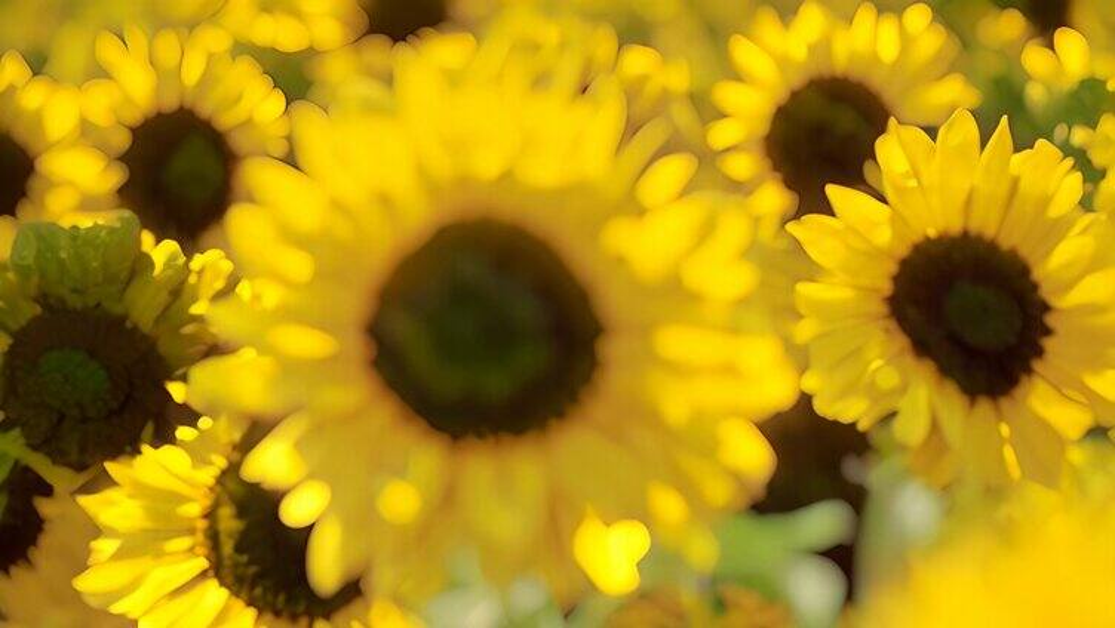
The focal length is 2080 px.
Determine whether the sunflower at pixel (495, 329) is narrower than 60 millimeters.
no
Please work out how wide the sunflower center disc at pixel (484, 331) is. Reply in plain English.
59 millimeters wide.
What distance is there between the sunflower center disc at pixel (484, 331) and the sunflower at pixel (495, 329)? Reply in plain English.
My estimate is 3 millimeters.
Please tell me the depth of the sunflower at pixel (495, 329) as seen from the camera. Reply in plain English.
The camera is 546 millimeters from the sunflower at pixel (495, 329).
